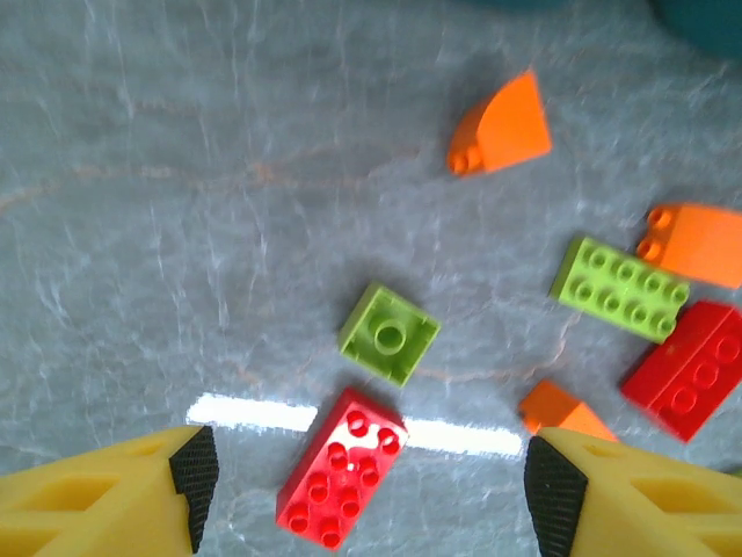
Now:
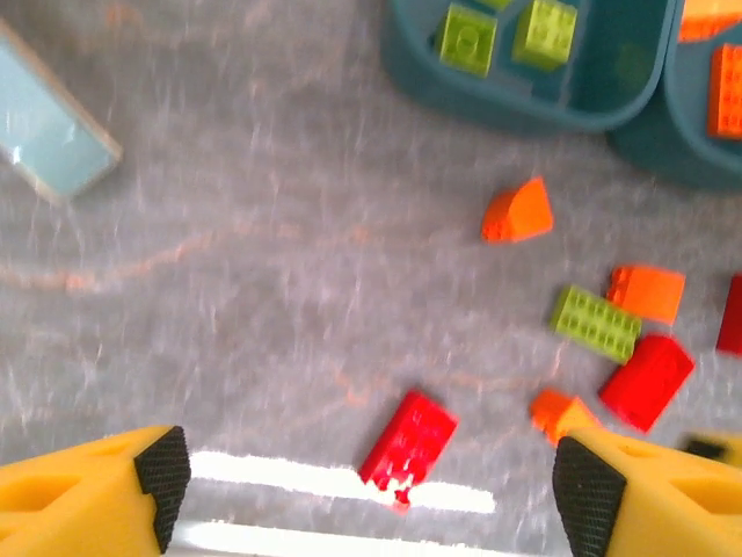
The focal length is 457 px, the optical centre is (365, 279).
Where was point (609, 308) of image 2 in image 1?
[640, 267]
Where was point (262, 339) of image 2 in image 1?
[131, 325]
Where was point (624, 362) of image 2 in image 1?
[660, 341]
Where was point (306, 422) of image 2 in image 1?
hidden
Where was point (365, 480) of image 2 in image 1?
[280, 511]
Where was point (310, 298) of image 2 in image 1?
[194, 267]
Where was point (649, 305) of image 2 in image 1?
[703, 263]
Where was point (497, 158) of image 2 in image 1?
[473, 47]
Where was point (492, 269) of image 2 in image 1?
[465, 216]
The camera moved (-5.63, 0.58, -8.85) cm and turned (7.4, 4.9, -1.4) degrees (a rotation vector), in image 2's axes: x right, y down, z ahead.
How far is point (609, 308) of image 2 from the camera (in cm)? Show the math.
Same point in image 1: (640, 267)
Lens distortion: small
With the camera's turn undone = (640, 267) rotated by (-7.4, -4.9, 1.4) degrees = (590, 331)
Parallax in y = 331 - 308 = 23 px
Pixels from centre = 331 - 279 = 52 px
Depth = (focal length · move down - pixels from centre · move ahead) / parallax = (457 · 0.58 - 52 · (-8.85)) / 23 = (265.06 - (-460.2)) / 23 = 725.26 / 23 = 31.5 cm
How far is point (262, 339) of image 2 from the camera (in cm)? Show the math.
Same point in image 1: (131, 325)
Lens distortion: small
With the camera's turn undone = (131, 325) rotated by (-7.4, -4.9, 1.4) degrees = (72, 383)
Parallax in x = 72 - 262 = -190 px
Pixels from centre = 72 - 365 = -293 px
Depth = (focal length · move right - pixels from centre · move ahead) / parallax = (457 · (-5.63) - (-293) · (-8.85)) / (-190) = (-2572.91 - 2593.05) / (-190) = -5165.96 / (-190) = 27.2 cm
